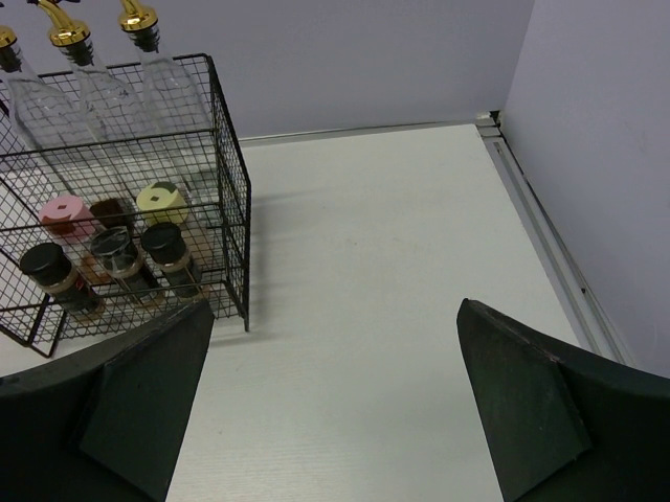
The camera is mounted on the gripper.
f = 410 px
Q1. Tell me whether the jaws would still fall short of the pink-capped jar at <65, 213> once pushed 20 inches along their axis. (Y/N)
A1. N

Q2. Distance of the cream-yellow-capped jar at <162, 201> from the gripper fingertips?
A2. 14.1 inches

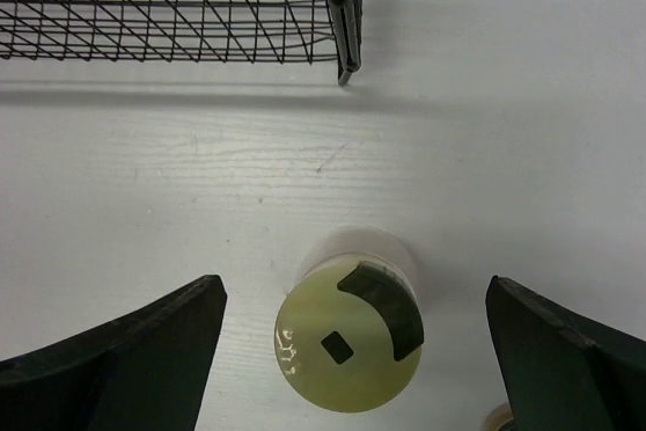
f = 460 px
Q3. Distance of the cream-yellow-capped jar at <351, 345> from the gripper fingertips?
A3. 0.8 inches

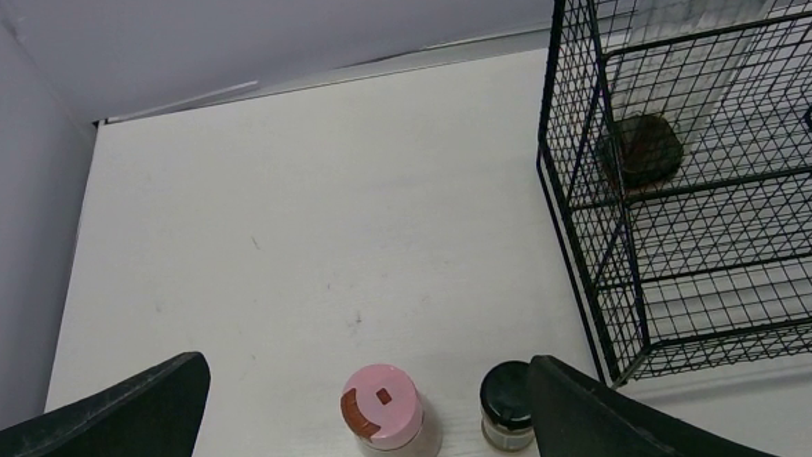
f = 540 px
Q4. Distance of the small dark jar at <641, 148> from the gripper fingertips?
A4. 13.9 inches

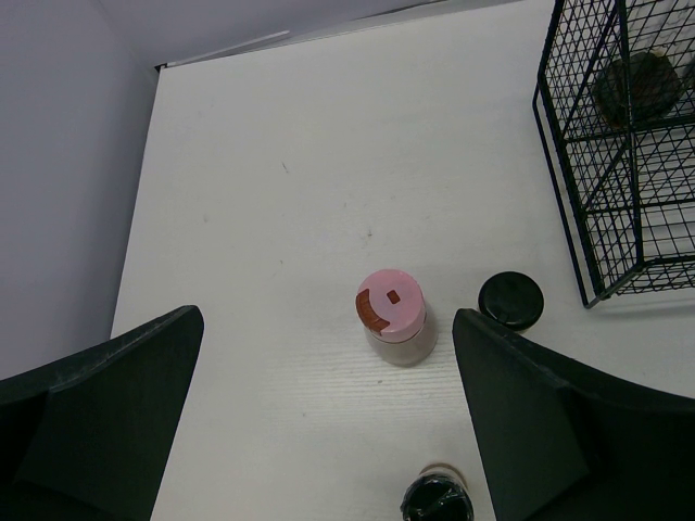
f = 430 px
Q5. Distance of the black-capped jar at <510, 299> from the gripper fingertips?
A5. 6.7 inches

